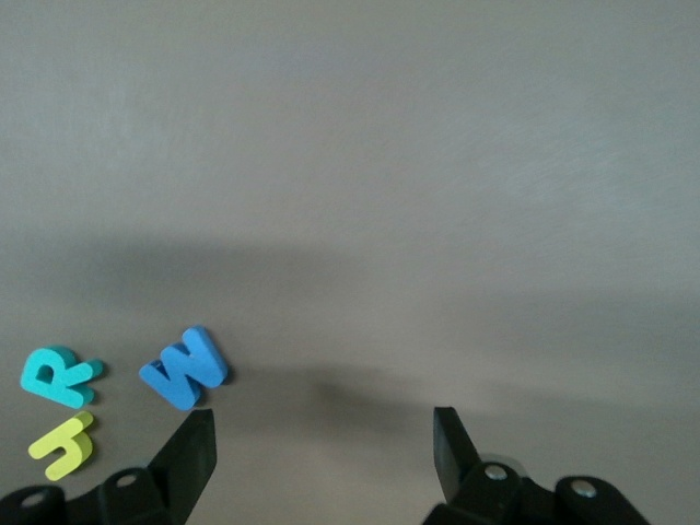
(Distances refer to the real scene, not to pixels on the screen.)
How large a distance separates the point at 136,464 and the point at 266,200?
15.9 centimetres

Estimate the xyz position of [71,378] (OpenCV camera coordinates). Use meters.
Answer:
(-0.143, 0.058, 0.213)

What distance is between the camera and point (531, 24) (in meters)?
0.193

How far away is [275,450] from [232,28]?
21.1 cm

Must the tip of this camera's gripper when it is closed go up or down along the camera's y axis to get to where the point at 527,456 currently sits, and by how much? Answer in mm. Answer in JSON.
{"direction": "down", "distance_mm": 39}

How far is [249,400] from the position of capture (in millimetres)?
219

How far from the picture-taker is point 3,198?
21.2 centimetres

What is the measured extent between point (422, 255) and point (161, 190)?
0.133 m

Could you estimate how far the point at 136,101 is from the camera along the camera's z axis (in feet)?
0.669

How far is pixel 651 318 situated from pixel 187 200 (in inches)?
9.29

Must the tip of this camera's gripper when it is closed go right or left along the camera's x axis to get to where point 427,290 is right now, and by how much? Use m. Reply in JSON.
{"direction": "right", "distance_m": 0.047}

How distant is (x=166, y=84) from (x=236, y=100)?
3.5 cm

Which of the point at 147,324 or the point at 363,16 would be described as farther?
the point at 147,324

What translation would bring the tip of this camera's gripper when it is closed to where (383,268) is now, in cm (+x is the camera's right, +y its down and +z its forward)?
(2.6, -5.8, 4.5)

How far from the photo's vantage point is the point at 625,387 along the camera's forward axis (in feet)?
0.691

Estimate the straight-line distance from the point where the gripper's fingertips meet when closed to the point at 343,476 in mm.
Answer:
78

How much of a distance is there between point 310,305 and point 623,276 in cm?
15.4

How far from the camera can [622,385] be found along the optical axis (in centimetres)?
21.1

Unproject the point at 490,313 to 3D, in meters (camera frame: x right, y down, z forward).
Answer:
(0.068, 0.024, 0.209)

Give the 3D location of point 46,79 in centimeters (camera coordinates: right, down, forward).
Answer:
(-14.9, -9.0, 20.4)

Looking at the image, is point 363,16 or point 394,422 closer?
point 363,16

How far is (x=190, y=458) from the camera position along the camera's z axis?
0.128m

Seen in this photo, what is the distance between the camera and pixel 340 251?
8.21 inches

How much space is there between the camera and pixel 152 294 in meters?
0.215
